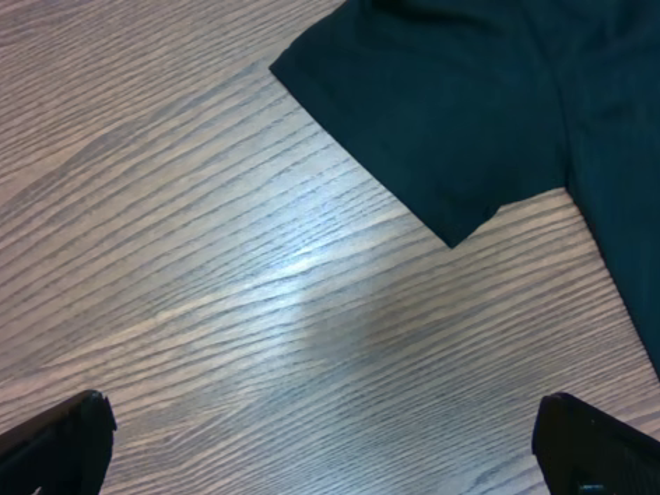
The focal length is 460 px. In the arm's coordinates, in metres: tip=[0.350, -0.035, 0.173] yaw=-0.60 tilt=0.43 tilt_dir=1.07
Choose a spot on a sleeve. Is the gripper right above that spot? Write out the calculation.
Sleeve: at (418, 77)
Where the gripper would land: (338, 306)
Error right in the image ~ 0.047 m
Error up in the image ~ 0.138 m
Image right, in the arm's axes = (cos(yaw), sin(yaw)) = (cos(-0.60), sin(-0.60)) = (0.825, -0.565)
Image up, in the arm's axes = (-sin(yaw), cos(yaw)) = (0.565, 0.825)
Move = error right * image right + error up * image up = 0.047 * (0.825, -0.565) + 0.138 * (0.565, 0.825) = (0.117, 0.087) m
Target = tip + move = (0.350, -0.035) + (0.117, 0.087) = (0.467, 0.052) m
Length of the move = sqrt(0.117**2 + 0.087**2) = 0.146 m
Lined up (within 0.02 m)? 0.146 >= 0.02, so no
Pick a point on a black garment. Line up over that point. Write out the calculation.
Black garment: at (497, 99)
Where the gripper would land: (338, 306)
Error right in the image ~ 0.093 m
Error up in the image ~ 0.124 m
Image right, in the arm's axes = (cos(yaw), sin(yaw)) = (cos(-0.60), sin(-0.60)) = (0.825, -0.565)
Image up, in the arm's axes = (-sin(yaw), cos(yaw)) = (0.565, 0.825)
Move = error right * image right + error up * image up = 0.093 * (0.825, -0.565) + 0.124 * (0.565, 0.825) = (0.147, 0.050) m
Target = tip + move = (0.350, -0.035) + (0.147, 0.050) = (0.497, 0.015) m
Length of the move = sqrt(0.147**2 + 0.050**2) = 0.155 m
Lined up to begin with (within 0.02 m)? 0.155 >= 0.02, so no
